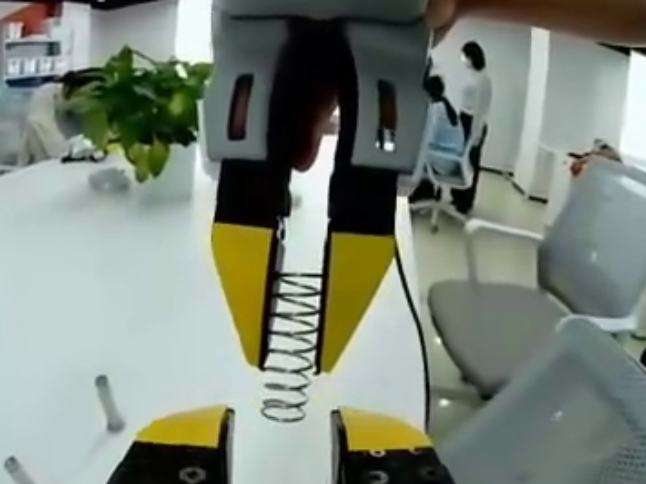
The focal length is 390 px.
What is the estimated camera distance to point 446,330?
3.061 feet

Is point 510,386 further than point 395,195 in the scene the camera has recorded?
Yes

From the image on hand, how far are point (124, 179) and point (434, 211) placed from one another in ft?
9.47

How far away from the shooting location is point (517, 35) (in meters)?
4.49

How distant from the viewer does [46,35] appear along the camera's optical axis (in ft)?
14.41

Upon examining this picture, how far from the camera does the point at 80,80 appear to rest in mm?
1306

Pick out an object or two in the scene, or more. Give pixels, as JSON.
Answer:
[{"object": "spring", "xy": [290, 328]}]

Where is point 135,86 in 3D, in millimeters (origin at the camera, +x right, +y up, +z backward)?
(-359, 303, -639)

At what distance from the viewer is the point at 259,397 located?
329 mm

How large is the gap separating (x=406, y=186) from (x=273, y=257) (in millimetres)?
50

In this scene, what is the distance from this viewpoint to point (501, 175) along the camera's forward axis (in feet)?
17.25

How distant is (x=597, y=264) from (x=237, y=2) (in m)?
1.14

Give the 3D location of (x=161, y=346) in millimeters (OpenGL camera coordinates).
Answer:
(-170, -112, -371)

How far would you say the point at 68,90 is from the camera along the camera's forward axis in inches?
51.84

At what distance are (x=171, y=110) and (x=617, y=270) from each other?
115.5cm

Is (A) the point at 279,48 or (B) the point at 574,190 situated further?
(B) the point at 574,190

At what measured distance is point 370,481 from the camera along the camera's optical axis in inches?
2.81

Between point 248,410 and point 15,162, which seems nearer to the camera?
point 248,410
